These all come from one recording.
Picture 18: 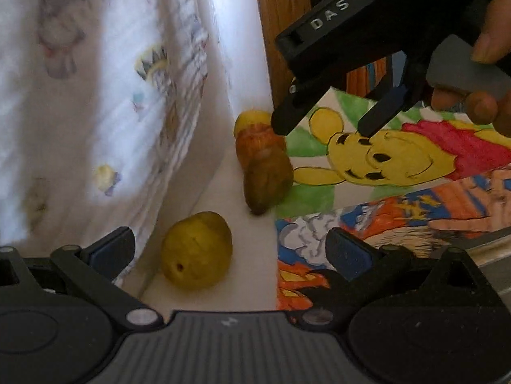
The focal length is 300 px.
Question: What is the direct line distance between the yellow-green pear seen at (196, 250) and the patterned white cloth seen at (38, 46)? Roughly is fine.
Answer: 165 millimeters

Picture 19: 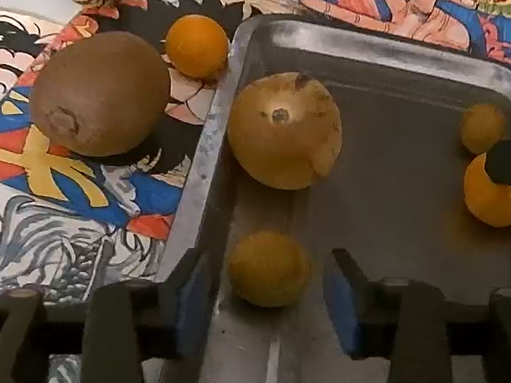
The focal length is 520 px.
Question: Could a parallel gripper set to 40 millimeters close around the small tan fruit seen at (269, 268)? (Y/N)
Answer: Y

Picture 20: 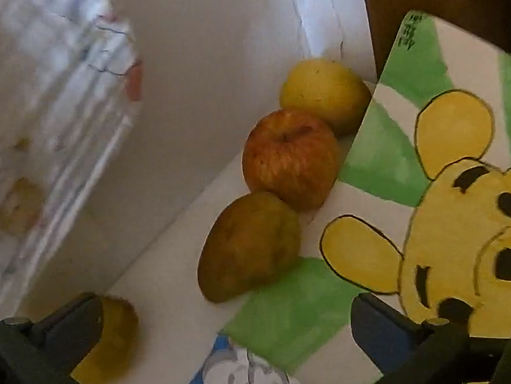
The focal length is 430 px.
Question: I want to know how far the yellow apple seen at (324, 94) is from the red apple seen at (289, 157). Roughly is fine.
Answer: 60 millimeters

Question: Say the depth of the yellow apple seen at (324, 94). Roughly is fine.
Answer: 290 millimeters

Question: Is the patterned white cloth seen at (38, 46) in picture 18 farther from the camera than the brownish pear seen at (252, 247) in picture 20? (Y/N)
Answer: N

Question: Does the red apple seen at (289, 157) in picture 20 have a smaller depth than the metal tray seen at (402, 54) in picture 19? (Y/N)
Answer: Y

